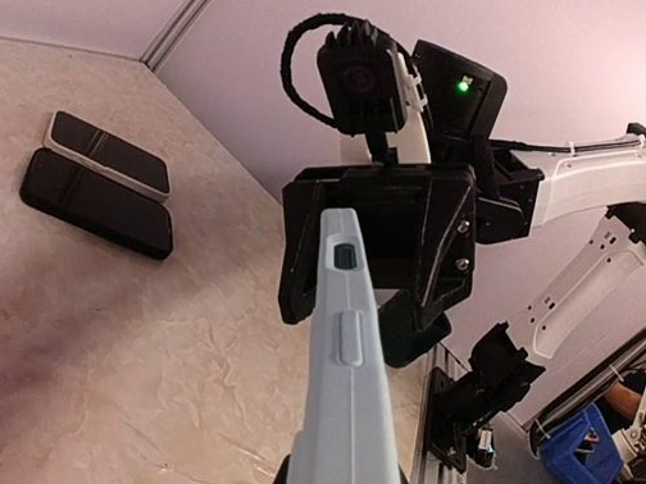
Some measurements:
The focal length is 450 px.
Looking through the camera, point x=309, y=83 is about 0.736 m away.
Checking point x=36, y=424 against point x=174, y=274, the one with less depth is point x=36, y=424.
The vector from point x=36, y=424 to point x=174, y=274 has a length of 0.208 m.
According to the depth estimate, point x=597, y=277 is 0.453 m from the camera.
